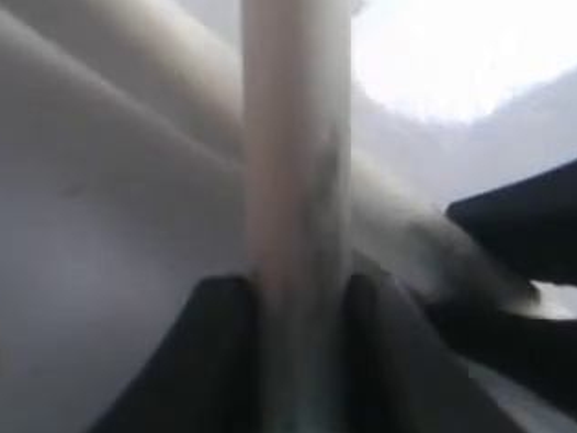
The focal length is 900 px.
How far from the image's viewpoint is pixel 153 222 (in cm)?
14.4

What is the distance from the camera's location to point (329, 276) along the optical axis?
108mm

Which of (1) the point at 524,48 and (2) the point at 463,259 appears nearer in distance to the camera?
(2) the point at 463,259

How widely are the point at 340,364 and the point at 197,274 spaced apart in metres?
0.045

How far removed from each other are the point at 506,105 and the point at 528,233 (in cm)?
6.0

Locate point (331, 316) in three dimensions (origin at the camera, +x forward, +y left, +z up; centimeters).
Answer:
(10.9, -0.5, -1.2)

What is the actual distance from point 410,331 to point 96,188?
59mm

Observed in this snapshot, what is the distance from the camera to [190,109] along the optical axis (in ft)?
0.445

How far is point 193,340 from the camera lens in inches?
3.91

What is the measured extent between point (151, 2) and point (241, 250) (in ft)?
0.152

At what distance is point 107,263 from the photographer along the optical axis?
141mm

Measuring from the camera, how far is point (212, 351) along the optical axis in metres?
0.097

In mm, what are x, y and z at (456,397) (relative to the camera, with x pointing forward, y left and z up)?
(88, -16, -17)

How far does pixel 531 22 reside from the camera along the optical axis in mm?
196

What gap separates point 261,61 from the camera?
0.102 m

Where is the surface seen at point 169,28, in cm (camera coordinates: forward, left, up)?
(13.0, 1.7, 2.8)

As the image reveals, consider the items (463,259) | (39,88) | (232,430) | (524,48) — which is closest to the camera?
(232,430)

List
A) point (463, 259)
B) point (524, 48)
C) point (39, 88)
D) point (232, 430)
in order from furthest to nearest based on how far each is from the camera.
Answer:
point (524, 48) → point (463, 259) → point (39, 88) → point (232, 430)

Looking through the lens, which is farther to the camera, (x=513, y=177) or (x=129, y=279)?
(x=513, y=177)

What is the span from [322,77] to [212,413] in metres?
0.038

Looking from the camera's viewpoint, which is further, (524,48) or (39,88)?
(524,48)

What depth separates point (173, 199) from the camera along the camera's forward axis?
0.479 feet
